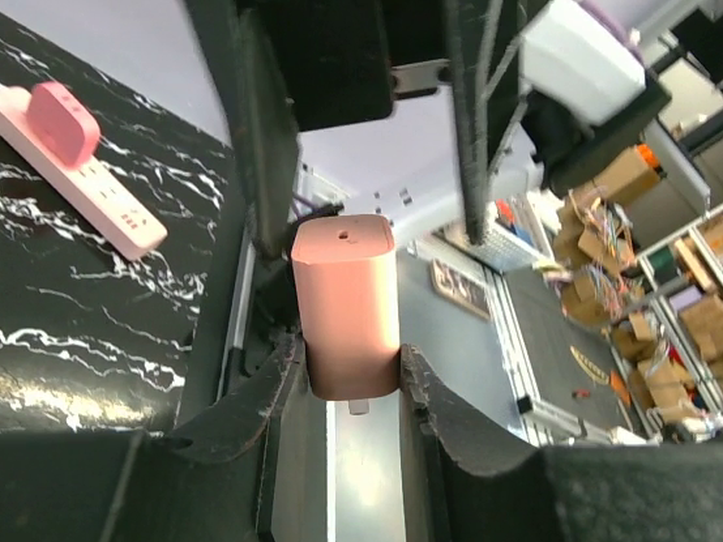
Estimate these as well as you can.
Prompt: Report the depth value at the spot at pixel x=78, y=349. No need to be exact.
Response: 0.42 m.

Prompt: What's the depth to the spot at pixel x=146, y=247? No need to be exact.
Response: 0.50 m.

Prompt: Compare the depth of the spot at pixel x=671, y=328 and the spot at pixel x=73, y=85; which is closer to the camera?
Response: The spot at pixel x=73, y=85.

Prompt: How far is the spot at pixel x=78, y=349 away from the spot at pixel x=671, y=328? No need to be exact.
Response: 3.90 m.

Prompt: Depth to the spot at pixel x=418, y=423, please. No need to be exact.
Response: 0.09 m.

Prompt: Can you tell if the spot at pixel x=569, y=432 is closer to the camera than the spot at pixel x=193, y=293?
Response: No.

